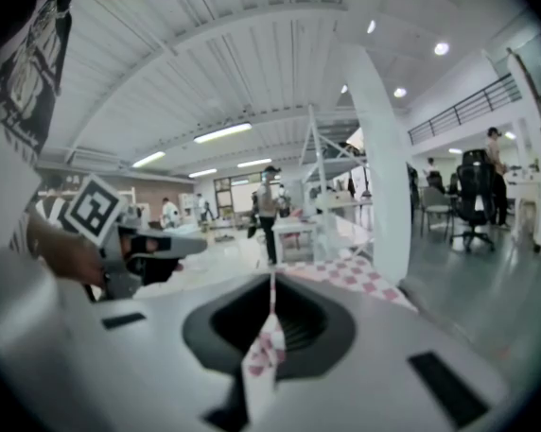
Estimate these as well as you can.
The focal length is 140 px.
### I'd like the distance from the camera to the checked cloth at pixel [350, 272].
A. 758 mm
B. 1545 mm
A

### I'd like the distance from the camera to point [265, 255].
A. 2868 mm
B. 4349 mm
A

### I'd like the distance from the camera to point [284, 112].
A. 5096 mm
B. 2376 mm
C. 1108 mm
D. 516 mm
B

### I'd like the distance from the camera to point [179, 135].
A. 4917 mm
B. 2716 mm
B

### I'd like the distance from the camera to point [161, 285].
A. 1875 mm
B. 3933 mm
A

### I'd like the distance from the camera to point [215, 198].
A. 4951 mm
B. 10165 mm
A

